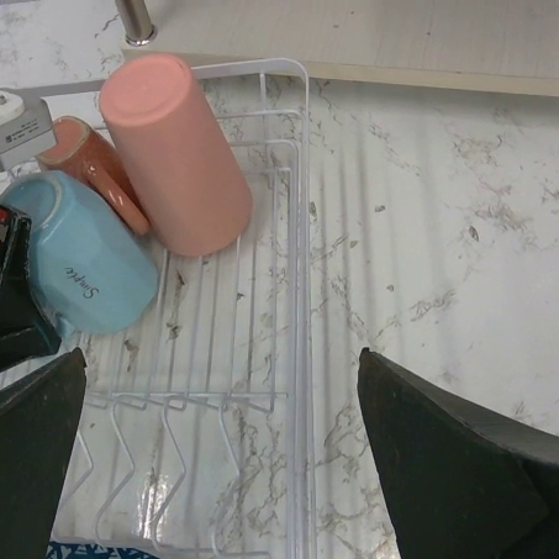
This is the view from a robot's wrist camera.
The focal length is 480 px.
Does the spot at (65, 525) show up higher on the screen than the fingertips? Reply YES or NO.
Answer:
NO.
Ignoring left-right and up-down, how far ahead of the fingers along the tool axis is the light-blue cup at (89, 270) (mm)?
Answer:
128 mm.
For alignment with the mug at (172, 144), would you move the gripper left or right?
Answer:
Should be left.
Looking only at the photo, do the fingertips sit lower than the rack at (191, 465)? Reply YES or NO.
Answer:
NO.
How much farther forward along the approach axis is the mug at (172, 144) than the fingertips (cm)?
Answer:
The mug at (172, 144) is 17.8 cm ahead.
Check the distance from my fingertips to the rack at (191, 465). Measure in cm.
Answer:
21.9 cm in a straight line.
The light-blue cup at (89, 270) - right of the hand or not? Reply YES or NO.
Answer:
NO
